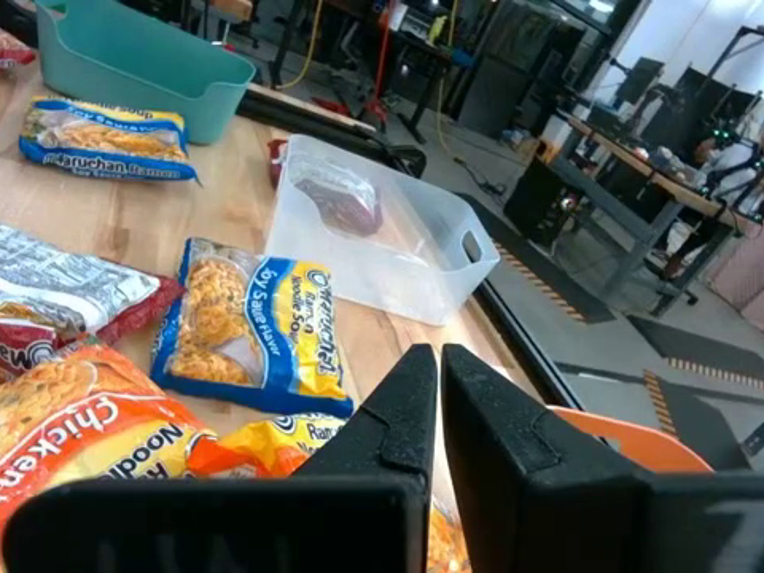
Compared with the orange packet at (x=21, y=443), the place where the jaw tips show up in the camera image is higher.
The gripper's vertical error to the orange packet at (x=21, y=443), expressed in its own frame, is 0.066 metres down.
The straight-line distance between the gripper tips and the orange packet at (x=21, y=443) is 0.174 metres.
